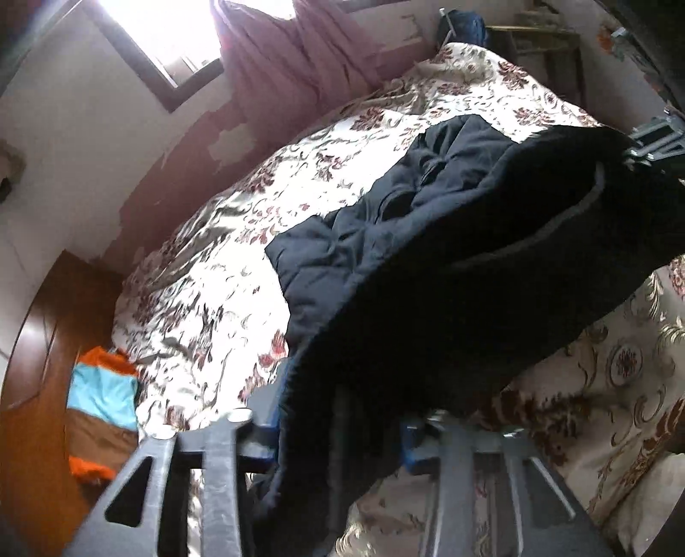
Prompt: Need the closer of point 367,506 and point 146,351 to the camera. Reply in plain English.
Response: I'd say point 367,506.

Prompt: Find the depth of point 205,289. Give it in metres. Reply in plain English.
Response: Around 0.558 metres.

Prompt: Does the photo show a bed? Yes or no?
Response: yes

